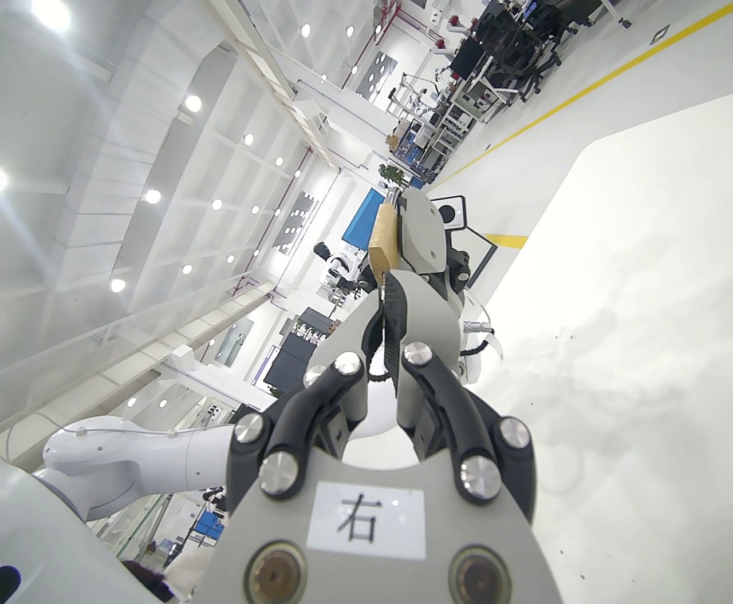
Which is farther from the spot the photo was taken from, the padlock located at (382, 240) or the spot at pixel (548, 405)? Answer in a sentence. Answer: Comparing the padlock located at (382, 240) with the spot at pixel (548, 405), the object at greater depth is the spot at pixel (548, 405).
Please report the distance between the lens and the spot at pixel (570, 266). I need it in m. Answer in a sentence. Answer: Looking through the camera, the spot at pixel (570, 266) is about 0.396 meters away.
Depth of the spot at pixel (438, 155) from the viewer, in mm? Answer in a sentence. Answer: The camera sees the spot at pixel (438, 155) at a depth of 6713 millimeters.
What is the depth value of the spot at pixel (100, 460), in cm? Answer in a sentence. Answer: Along the camera's viewing axis, the spot at pixel (100, 460) is 36.4 centimeters out.
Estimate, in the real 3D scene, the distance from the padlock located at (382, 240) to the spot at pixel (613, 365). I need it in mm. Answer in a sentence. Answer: The segment joining the padlock located at (382, 240) and the spot at pixel (613, 365) has a length of 280 millimeters.
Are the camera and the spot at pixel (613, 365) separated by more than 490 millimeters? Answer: No
